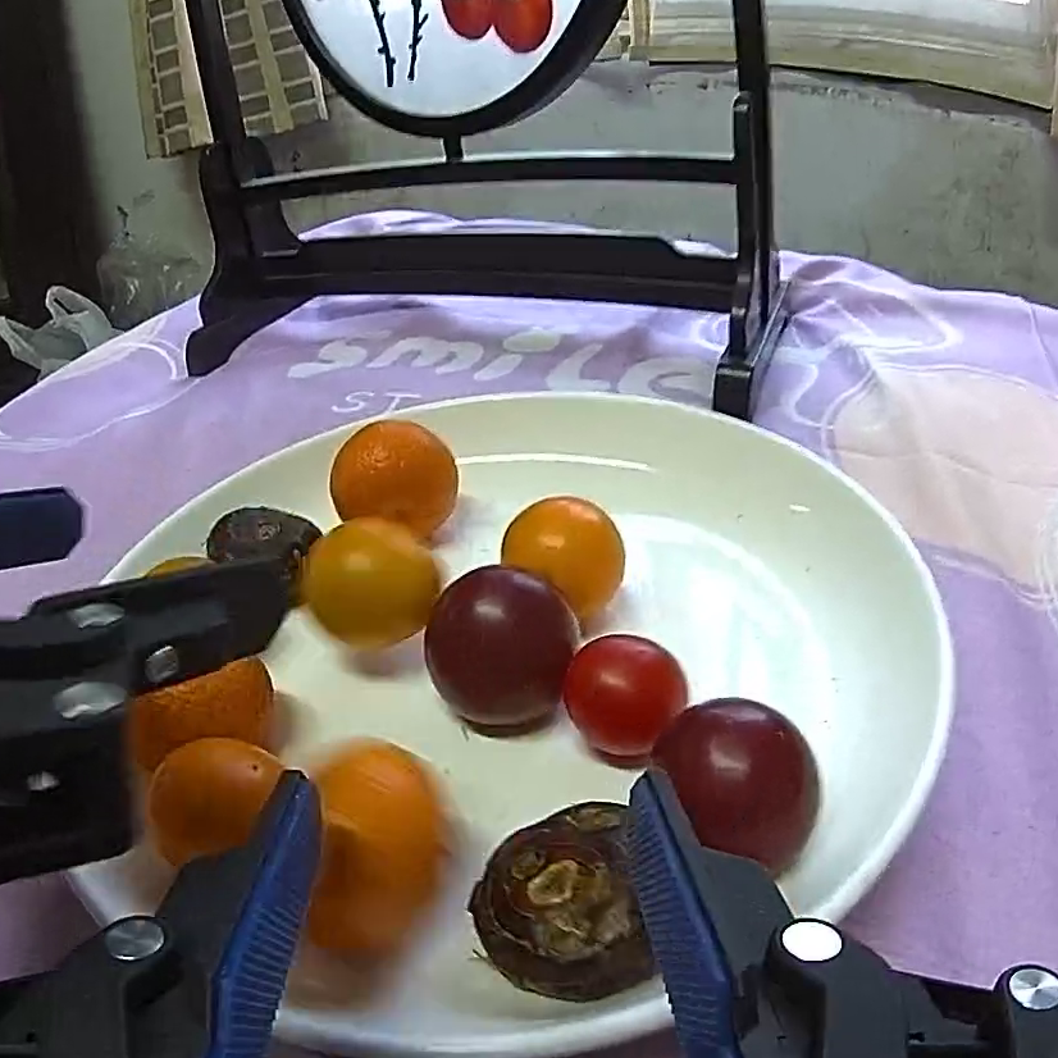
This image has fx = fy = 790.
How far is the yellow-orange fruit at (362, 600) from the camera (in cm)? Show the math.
Physical size ≈ 3.6 cm
Endpoints: (345, 643), (395, 523)
Size in pixels = √((395 - 345)² + (643 - 523)²) = 130 px
Distance from the camera = focal length · physical size / size in pixels = 790 · 3.6 / 130 = 21.9 cm
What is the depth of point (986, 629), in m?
0.216
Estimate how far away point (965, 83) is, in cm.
64.2
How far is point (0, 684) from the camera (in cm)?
8.3
